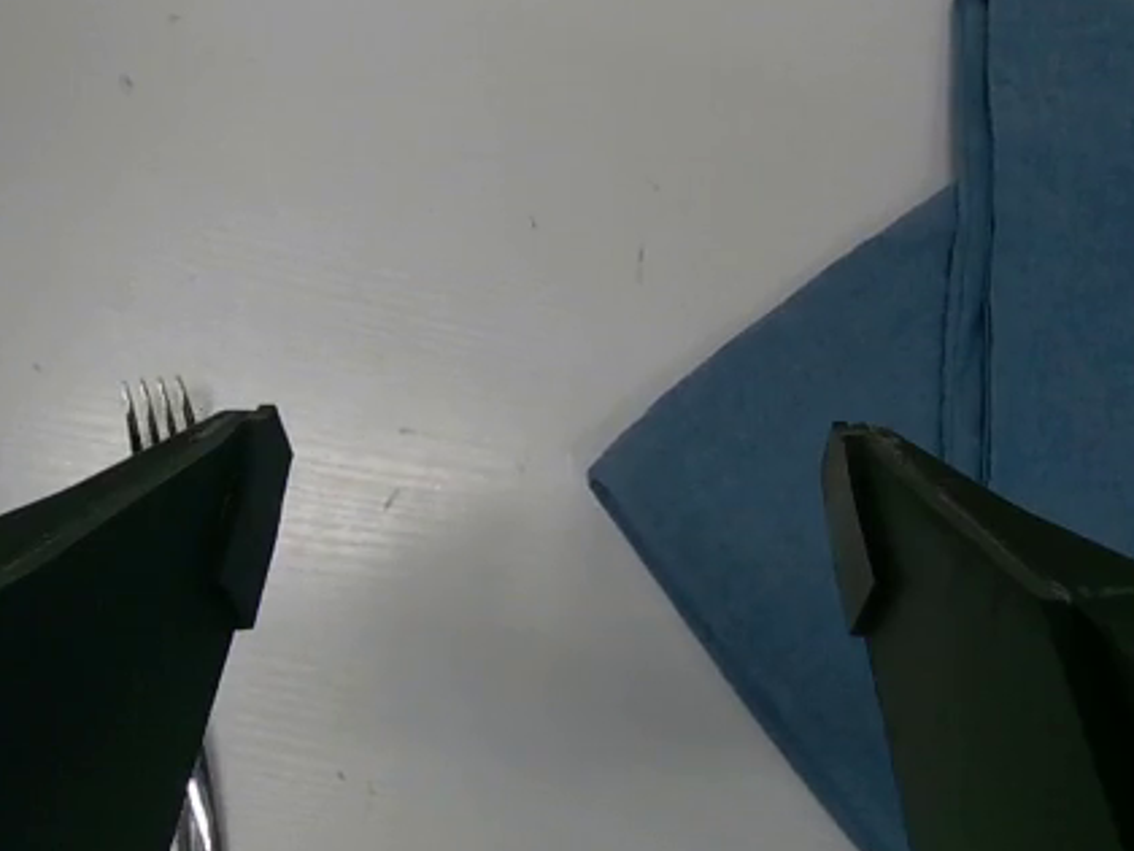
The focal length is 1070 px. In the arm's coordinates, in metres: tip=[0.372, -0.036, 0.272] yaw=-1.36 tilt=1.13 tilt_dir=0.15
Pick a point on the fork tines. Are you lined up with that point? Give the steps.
Fork tines: at (163, 403)
Going straight down, the gripper lands at: (485, 534)
Error right in the picture ~ -0.120 m
Error up in the picture ~ 0.045 m
Picture right, in the arm's axes = (cos(yaw), sin(yaw)) = (cos(-1.36), sin(-1.36)) = (0.209, -0.978)
Picture up, in the arm's axes = (-sin(yaw), cos(yaw)) = (0.978, 0.209)
Move = error right * picture right + error up * picture up = -0.120 * (0.209, -0.978) + 0.045 * (0.978, 0.209) = (0.019, 0.127) m
Goal = tip + move = (0.372, -0.036) + (0.019, 0.127) = (0.391, 0.091) m
Distance to move = sqrt(0.019**2 + 0.127**2) = 0.128 m
Lined up (within 0.02 m)? 0.128 >= 0.02, so no
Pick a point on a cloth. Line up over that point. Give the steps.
Cloth: at (1132, 344)
Going straight down, the gripper lands at: (485, 534)
Error right in the picture ~ 0.262 m
Error up in the picture ~ 0.080 m
Picture right, in the arm's axes = (cos(yaw), sin(yaw)) = (cos(-1.36), sin(-1.36)) = (0.209, -0.978)
Picture up, in the arm's axes = (-sin(yaw), cos(yaw)) = (0.978, 0.209)
Move = error right * picture right + error up * picture up = 0.262 * (0.209, -0.978) + 0.080 * (0.978, 0.209) = (0.133, -0.240) m
Goal = tip + move = (0.372, -0.036) + (0.133, -0.240) = (0.505, -0.276) m
Distance to move = sqrt(0.133**2 + (-0.240)**2) = 0.274 m
Lined up before moving (within 0.02 m)? 0.274 >= 0.02, so no
